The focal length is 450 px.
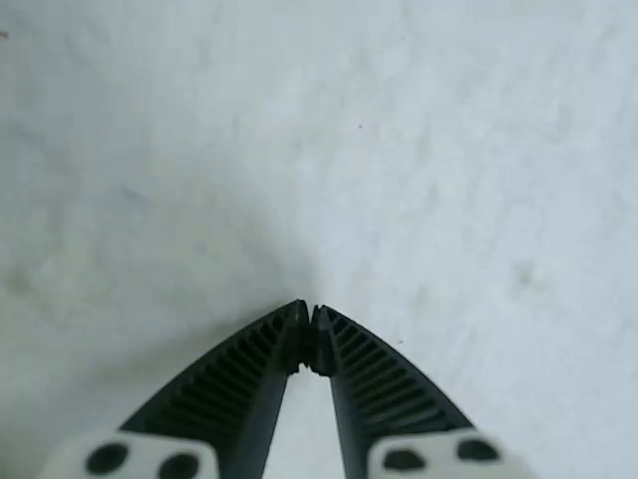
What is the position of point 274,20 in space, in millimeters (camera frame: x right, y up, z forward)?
(-15, 59, 122)

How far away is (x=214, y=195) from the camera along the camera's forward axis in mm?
123

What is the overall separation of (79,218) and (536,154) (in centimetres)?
13.4

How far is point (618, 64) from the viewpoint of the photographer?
0.476ft

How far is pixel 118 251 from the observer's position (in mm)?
120

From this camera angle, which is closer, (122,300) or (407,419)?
(407,419)

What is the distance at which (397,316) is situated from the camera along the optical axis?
0.14m

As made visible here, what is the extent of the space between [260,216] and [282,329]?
0.109 ft

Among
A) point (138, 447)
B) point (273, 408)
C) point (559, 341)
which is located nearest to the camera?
point (138, 447)

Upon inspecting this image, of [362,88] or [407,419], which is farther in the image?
[362,88]

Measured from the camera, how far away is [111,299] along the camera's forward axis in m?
0.12

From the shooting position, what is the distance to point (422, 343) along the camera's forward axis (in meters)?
0.14

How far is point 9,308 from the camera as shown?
0.376 feet

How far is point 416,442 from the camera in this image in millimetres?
76

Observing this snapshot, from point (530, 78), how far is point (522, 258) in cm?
5.6

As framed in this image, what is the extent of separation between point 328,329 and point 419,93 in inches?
2.89

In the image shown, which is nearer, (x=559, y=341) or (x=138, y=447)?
(x=138, y=447)

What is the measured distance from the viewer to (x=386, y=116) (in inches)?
5.13

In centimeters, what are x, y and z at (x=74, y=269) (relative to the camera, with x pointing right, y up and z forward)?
(-6.7, -0.8, 11.8)

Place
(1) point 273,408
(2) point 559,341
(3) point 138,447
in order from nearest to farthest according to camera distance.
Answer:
(3) point 138,447, (1) point 273,408, (2) point 559,341

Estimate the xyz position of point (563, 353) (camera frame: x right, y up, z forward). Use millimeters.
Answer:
(79, -39, 153)

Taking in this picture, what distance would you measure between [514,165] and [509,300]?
43 millimetres

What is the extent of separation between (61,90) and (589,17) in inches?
6.13
